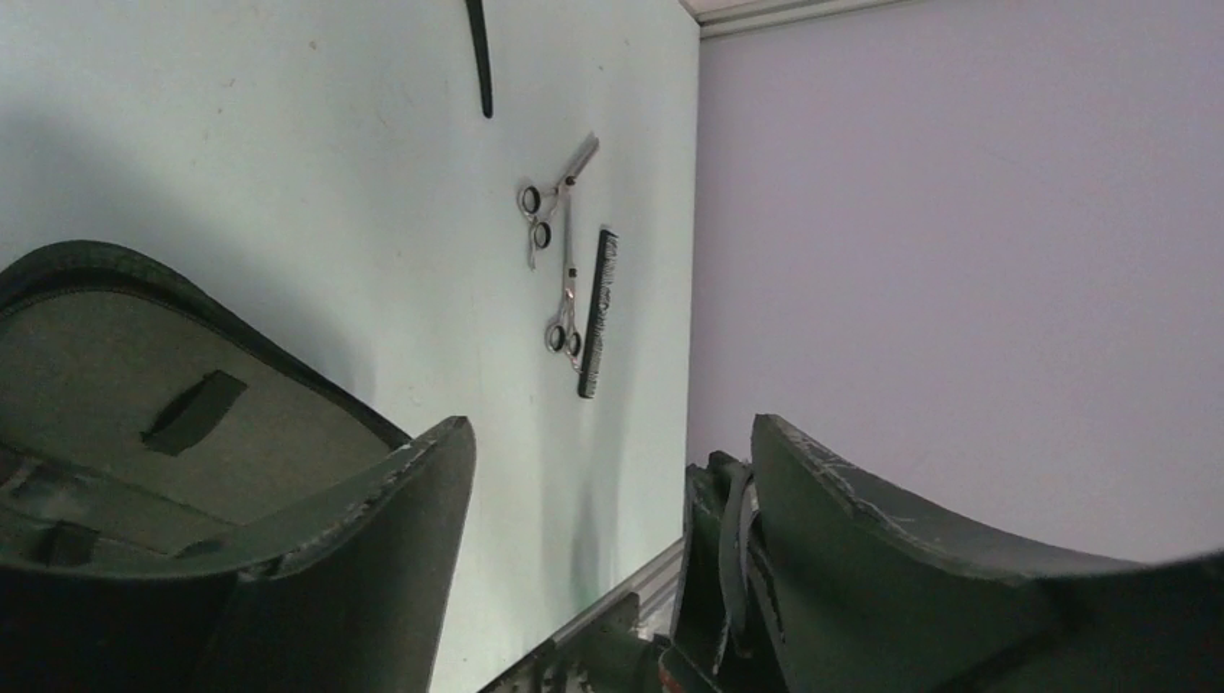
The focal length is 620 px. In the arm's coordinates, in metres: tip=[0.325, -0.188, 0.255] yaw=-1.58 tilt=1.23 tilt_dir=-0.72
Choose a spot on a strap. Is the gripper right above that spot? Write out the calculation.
Strap: pixel (192, 415)
Where the gripper would land: (147, 376)
Gap right in the image ≈ 0.018 m
Gap up in the image ≈ -0.020 m
Image right, in the arm's axes = (cos(yaw), sin(yaw)) = (cos(-1.58), sin(-1.58)) = (-0.009, -1.000)
Image up, in the arm's axes = (-sin(yaw), cos(yaw)) = (1.000, -0.009)
Move = gap right * image right + gap up * image up = 0.018 * (-0.009, -1.000) + (-0.020) * (1.000, -0.009) = (-0.020, -0.018) m
Goal = tip + move = (0.325, -0.188) + (-0.020, -0.018) = (0.305, -0.206) m
Length of the move = sqrt((-0.020)^2 + (-0.018)^2) = 0.027 m
Lined up (within 0.02 m)? 0.027 >= 0.02, so no
